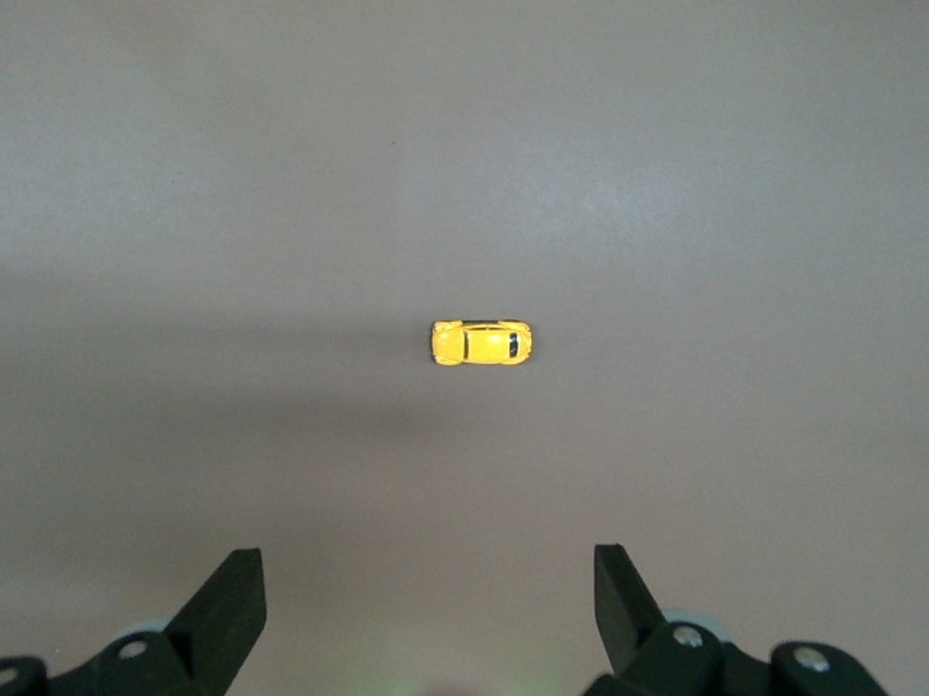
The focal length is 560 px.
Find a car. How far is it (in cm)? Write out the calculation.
Position in the image: (479, 342)
Opposite edges: (431, 343), (531, 343)
Size in pixels = 531 - 431 = 100 px
Actual size ≈ 10.5 cm
Depth = focal length * actual size / size in pixels = 560 * 10.5 / 100 = 58.8 cm
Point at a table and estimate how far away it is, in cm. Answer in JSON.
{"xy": [465, 144], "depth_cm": 58.1}
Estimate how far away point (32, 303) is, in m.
0.628
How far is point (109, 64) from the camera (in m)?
0.580
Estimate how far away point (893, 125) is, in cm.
55.9
